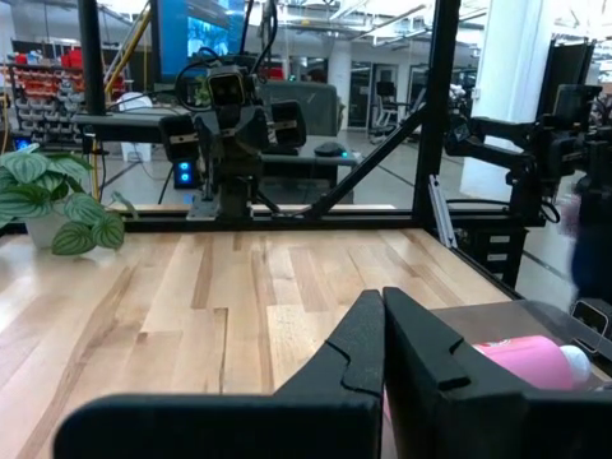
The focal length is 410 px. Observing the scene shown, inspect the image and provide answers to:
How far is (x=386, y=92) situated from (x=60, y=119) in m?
3.63

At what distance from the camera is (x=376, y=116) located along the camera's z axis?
4.12 meters

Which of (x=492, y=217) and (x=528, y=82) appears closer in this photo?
(x=492, y=217)

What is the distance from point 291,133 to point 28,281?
1.257 feet

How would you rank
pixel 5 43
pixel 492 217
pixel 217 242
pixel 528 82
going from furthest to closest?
pixel 5 43
pixel 528 82
pixel 492 217
pixel 217 242

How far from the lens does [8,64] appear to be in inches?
172.91

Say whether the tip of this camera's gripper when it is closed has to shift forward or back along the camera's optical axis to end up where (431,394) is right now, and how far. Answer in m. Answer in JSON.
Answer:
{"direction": "back", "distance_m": 0.047}

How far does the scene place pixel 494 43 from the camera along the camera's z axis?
147.06 inches

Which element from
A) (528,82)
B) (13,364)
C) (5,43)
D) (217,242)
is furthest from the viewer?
(5,43)

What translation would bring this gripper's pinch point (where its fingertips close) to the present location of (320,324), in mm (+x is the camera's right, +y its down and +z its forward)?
(-2, 85, 349)

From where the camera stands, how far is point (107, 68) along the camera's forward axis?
1.26 meters

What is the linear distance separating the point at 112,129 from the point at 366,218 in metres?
0.80

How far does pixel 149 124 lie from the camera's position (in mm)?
1164

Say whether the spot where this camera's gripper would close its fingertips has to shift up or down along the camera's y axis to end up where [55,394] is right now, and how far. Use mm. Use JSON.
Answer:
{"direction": "down", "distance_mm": 113}

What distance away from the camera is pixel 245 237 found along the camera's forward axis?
721 mm

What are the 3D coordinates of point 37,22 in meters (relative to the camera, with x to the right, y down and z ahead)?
(-2.699, -2.092, 4.394)

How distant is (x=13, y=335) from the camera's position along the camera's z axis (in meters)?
0.43

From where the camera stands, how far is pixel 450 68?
0.72 meters

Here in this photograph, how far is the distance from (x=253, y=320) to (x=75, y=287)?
23.5 cm

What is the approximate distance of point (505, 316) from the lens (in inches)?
18.43

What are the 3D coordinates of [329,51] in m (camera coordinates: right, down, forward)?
(0.236, -1.736, 4.036)

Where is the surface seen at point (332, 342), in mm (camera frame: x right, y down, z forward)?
(5, 20, 74)

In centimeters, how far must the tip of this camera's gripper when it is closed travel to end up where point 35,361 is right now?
39.4

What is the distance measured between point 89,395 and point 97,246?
35.1cm

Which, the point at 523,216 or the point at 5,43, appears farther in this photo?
the point at 5,43

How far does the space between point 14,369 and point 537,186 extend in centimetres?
86.3
